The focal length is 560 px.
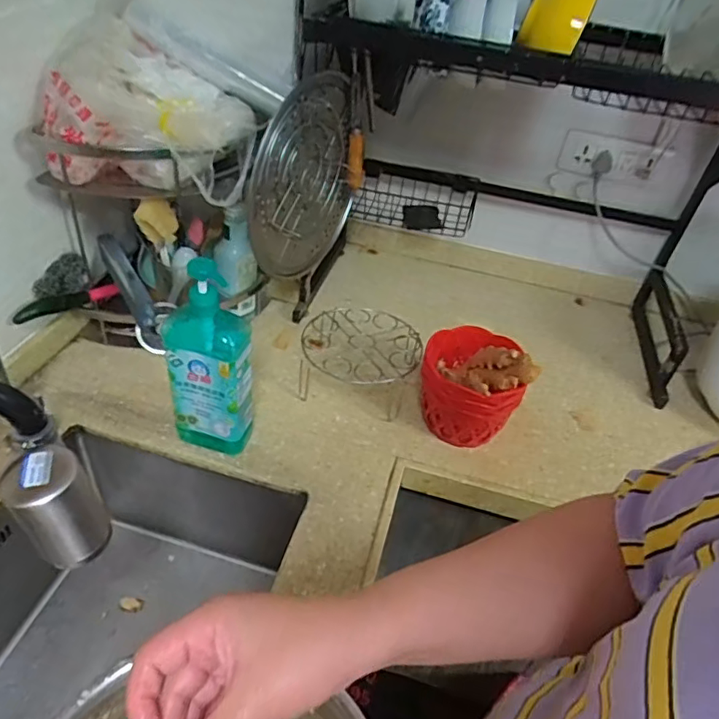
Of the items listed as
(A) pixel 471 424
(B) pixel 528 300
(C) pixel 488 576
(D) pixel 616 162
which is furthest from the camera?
(B) pixel 528 300

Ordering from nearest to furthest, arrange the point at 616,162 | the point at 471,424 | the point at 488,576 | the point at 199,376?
the point at 488,576, the point at 199,376, the point at 471,424, the point at 616,162

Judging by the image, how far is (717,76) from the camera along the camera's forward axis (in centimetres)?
63.4

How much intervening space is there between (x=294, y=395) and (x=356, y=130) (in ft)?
1.414

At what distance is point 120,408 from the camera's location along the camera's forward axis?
2.690ft

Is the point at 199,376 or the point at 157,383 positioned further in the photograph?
the point at 157,383

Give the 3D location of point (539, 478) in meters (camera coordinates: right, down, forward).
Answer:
(0.258, 0.171, 0.810)

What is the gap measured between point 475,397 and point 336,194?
0.418 m

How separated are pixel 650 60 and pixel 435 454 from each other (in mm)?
640

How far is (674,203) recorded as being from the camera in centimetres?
104.1

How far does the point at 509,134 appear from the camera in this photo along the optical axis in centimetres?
94.9

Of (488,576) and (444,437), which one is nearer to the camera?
(488,576)

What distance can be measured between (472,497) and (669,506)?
46.5 centimetres

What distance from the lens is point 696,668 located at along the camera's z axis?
0.753ft

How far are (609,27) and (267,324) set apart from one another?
69.2 centimetres

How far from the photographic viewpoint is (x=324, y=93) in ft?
2.450

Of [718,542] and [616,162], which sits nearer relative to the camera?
[718,542]

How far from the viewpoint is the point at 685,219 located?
1.042m

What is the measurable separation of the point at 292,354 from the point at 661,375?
619 millimetres

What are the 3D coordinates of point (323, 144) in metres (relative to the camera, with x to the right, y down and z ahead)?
(-0.052, -0.313, 0.821)

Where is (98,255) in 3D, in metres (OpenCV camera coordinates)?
(-0.430, -0.171, 0.928)

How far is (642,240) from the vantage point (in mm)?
1067

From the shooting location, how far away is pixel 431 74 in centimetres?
72.2
